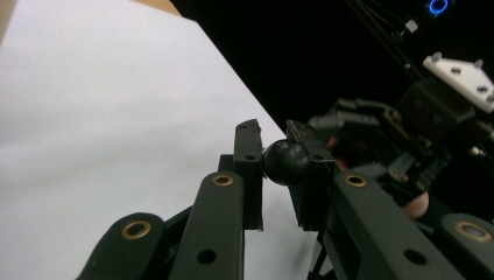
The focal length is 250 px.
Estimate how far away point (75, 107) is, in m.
0.224
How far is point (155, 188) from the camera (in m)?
0.236
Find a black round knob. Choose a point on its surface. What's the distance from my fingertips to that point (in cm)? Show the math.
Where the fingertips would meet: pixel (269, 144), depth: about 11.2 cm
Black round knob: pixel (284, 161), depth: about 8.2 cm
Ahead = object depth - fingertip depth = 8.2 - 11.2 = -3.0 cm
Right of the fingertips: about 0.2 cm
Down from the fingertips: about 0.5 cm
Total distance = sqrt(ahead^2 + right^2 + down^2) = sqrt((-3.0)^2 + 0.2^2 + 0.5^2) = 3.0 cm
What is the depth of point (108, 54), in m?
0.301
